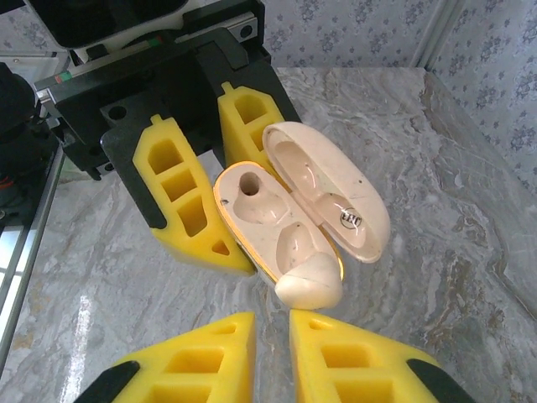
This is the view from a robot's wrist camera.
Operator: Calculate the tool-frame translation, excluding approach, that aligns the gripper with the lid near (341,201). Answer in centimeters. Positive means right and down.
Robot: (+2.1, -2.9)
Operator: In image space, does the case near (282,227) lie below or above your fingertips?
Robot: Above.
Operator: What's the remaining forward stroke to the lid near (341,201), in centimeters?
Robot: 2.0
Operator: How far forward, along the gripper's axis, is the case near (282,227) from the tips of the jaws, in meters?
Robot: 0.021
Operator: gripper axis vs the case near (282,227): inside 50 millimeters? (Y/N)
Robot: Y.
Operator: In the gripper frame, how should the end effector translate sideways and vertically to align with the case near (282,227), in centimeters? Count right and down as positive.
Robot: (+0.3, -2.1)
